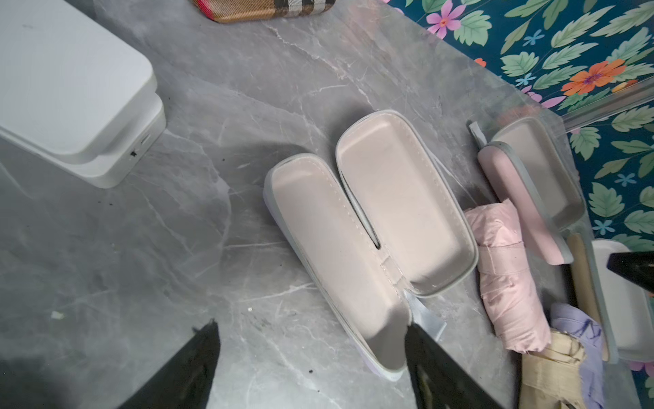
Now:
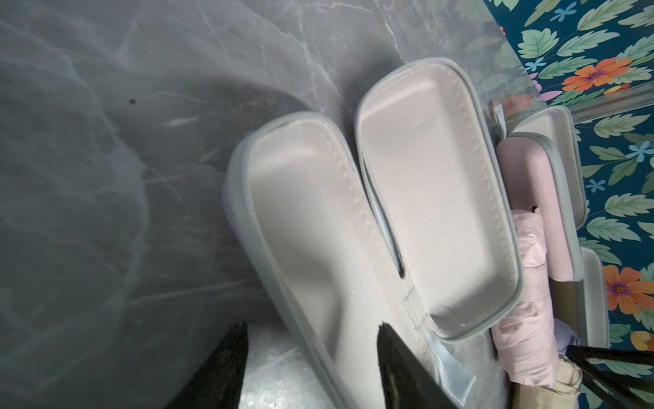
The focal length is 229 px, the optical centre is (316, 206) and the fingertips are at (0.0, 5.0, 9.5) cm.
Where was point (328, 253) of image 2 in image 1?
[325, 231]
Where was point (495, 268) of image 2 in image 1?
[459, 244]
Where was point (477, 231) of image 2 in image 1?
[439, 217]
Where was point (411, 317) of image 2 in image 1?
[389, 277]
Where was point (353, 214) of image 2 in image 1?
[338, 207]
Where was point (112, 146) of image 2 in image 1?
[217, 179]
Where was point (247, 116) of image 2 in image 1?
[273, 159]
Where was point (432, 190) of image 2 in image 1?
[396, 190]
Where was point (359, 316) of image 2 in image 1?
[350, 272]
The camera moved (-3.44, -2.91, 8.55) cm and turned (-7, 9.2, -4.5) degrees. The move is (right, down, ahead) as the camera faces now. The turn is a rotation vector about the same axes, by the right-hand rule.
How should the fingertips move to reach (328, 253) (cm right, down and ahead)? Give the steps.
In image 1: (325, 231)
Lens distortion: small
Without the rotation = (325, 231) rotated by (7, -9.2, 4.5) degrees = (287, 202)
Disparity in y = 202 - 253 = -51 px
Pixels from centre = 202 - 206 = -4 px
Depth = (focal length * move down - pixels from centre * move ahead) / disparity = (229 * (-2.91) - (-4) * 8.55) / (-51) = (-666.39 - (-34.2)) / (-51) = -632.19 / (-51) = 12.4 cm
Right of the camera: about 0.7 cm
Down from the camera: about 2.4 cm
Offset = (right, down, depth) - fingertips = (0.7, 2.4, 12.4) - (0.0, 5.0, 9.5) = (0.7, -2.6, 2.9) cm
Is that point where the fingertips would close? no
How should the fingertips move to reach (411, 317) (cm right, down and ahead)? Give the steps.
In image 1: (389, 277)
Lens distortion: small
Without the rotation = (389, 277) rotated by (7, -9.2, 4.5) degrees = (344, 249)
Disparity in y = 249 - 317 = -68 px
Pixels from centre = 249 - 206 = 43 px
Depth = (focal length * move down - pixels from centre * move ahead) / disparity = (229 * (-2.91) - 43 * 8.55) / (-68) = (-666.39 - 367.65) / (-68) = -1034.04 / (-68) = 15.2 cm
Right of the camera: about 6.4 cm
Down from the camera: about 6.9 cm
Offset = (right, down, depth) - fingertips = (6.4, 6.9, 15.2) - (0.0, 5.0, 9.5) = (6.4, 1.9, 5.7) cm
Is that point where the fingertips would close? no
